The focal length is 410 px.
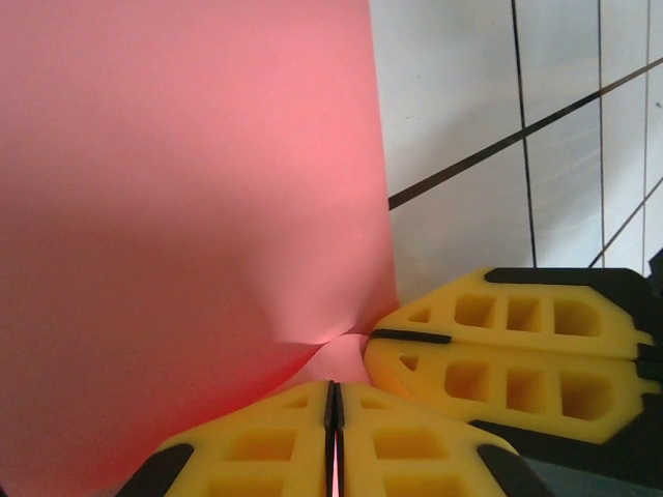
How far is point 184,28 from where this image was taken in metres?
0.079

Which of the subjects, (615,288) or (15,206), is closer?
(15,206)

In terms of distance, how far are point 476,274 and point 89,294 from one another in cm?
9.9

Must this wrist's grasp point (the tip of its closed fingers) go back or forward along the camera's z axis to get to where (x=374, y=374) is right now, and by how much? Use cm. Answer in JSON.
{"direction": "forward", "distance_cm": 2.2}

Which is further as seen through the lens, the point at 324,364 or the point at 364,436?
the point at 324,364

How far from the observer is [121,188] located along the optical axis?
0.075 m

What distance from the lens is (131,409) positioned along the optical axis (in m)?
0.080

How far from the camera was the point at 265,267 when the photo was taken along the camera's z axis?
0.097 m

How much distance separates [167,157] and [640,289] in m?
0.116

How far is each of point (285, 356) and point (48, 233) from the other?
59 millimetres

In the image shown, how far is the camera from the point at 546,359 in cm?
9.7

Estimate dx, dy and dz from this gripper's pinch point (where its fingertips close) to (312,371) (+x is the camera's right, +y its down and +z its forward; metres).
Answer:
(-0.006, -0.002, 0.015)

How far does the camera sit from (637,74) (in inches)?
10.90

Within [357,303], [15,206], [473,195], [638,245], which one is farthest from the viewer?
[638,245]

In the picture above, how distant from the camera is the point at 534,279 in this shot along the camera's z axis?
0.371 feet

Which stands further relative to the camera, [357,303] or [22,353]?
[357,303]

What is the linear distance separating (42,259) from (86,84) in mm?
31

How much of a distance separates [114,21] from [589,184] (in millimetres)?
253

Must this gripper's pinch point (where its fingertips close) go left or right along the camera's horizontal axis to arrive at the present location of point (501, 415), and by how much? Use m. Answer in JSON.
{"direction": "right", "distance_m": 0.037}

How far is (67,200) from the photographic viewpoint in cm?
6.9

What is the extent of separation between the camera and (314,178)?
0.104 meters

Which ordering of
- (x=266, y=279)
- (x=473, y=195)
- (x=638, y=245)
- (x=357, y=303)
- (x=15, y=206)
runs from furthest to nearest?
(x=638, y=245)
(x=473, y=195)
(x=357, y=303)
(x=266, y=279)
(x=15, y=206)

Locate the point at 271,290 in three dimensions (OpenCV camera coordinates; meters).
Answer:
(-0.014, 0.010, 0.099)

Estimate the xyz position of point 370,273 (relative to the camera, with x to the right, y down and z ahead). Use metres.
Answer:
(0.012, 0.007, 0.121)

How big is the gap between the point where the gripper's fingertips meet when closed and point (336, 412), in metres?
0.012

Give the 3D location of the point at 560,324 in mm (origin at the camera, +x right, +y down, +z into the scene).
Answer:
(63, 20, 110)
